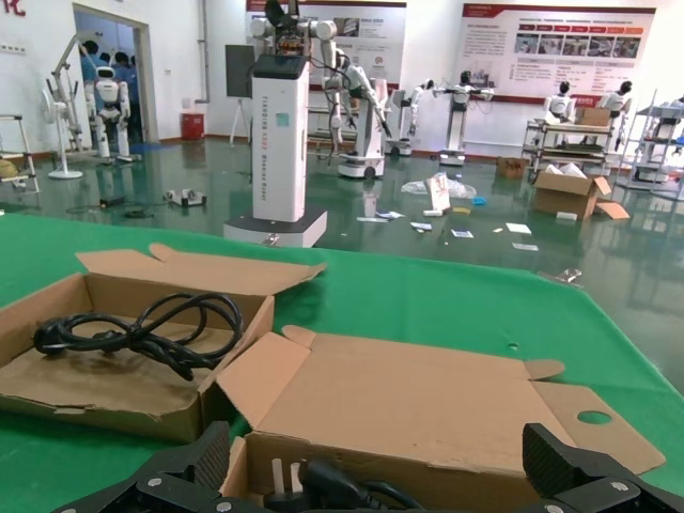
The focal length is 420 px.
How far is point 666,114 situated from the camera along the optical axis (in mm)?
4848

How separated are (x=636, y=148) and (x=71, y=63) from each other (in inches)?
290.63

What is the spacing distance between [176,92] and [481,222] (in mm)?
5379

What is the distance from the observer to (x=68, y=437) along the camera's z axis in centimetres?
33.7

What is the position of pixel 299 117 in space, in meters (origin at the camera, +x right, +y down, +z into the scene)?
(-0.265, -0.847, 2.494)

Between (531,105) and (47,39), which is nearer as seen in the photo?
(47,39)

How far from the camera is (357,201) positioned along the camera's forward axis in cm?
441.2

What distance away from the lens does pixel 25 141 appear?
4169 mm

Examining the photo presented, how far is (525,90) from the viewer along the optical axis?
6.01m

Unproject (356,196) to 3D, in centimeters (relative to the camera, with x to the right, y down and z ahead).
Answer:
(13.3, -69.0, 460.7)

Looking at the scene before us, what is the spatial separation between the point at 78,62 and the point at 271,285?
20.099 feet

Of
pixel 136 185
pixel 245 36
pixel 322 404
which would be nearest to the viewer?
pixel 322 404

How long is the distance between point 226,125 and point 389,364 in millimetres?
7585

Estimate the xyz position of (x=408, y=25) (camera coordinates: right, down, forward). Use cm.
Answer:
(93.1, -337.9, 600.3)

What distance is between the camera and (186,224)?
3.47 meters

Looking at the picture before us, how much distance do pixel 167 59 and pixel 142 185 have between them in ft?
9.73

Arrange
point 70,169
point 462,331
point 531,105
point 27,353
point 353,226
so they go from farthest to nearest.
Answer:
point 531,105
point 70,169
point 353,226
point 462,331
point 27,353

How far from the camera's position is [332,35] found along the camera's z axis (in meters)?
2.59

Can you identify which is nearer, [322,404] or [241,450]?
[241,450]

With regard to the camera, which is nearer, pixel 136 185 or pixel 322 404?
pixel 322 404

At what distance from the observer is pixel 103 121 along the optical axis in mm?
5357

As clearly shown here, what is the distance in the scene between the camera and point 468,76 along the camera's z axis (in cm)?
605.7

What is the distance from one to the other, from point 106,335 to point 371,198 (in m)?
4.21
